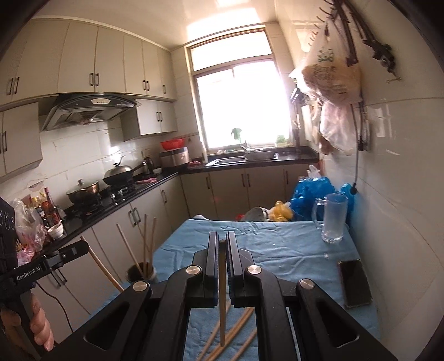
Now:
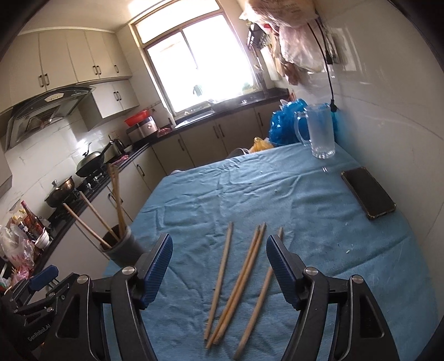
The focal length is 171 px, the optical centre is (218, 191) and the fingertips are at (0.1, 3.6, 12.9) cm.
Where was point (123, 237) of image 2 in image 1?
[149, 275]
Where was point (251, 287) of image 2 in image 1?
[239, 338]
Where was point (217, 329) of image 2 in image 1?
[206, 360]
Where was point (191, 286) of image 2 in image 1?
[194, 325]
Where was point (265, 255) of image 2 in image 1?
[255, 318]
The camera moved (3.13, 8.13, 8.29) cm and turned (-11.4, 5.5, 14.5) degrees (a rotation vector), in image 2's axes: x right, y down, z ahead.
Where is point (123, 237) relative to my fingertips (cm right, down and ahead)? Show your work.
Match in image 1: (149, 275)
Lens distortion: too large to triangulate
Depth by eye ≈ 27.4 cm
Right of the camera ≈ -17.7 cm
Down from the camera ≈ 8.5 cm
Offset = (right, down, depth) − fingertips = (-17.7, 8.5, 27.4) − (0.1, 3.6, 12.9) = (-17.8, 4.9, 14.5) cm
Would the fingertips close on that exact spot? no
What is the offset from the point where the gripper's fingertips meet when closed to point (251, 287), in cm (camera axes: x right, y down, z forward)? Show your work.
Match in image 1: (239, 338)
Lens distortion: too large to triangulate
Depth by eye ≈ 22.7 cm
Right of the camera ≈ 4.9 cm
Down from the camera ≈ 14.5 cm
Offset = (right, down, depth) − fingertips = (4.9, 14.5, 22.7) − (0.1, 3.6, 12.9) = (4.8, 10.9, 9.8) cm
Would the fingertips close on that exact spot? no
